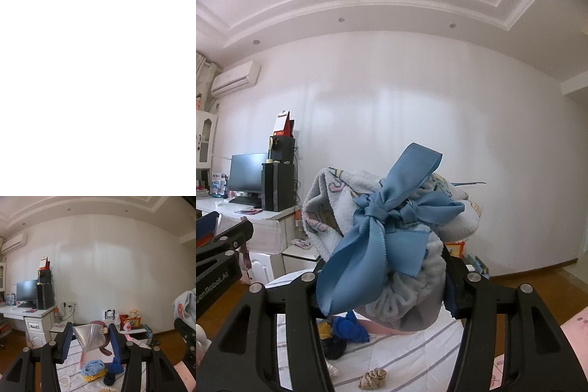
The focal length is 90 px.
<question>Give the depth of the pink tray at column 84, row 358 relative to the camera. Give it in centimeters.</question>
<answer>about 35.0 centimeters</answer>
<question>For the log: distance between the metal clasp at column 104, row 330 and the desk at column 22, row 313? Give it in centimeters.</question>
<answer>about 152.8 centimeters</answer>
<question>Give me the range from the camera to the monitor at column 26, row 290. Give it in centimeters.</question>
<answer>about 144.4 centimeters</answer>
